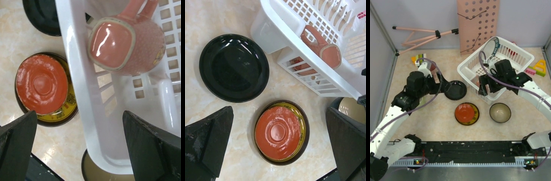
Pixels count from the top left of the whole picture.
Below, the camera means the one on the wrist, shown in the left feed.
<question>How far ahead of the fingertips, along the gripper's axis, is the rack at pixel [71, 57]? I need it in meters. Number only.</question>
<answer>0.055</answer>
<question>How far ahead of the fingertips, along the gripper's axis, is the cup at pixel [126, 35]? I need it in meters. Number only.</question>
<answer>0.059</answer>
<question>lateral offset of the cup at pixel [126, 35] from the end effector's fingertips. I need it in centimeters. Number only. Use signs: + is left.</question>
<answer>-4.4</answer>
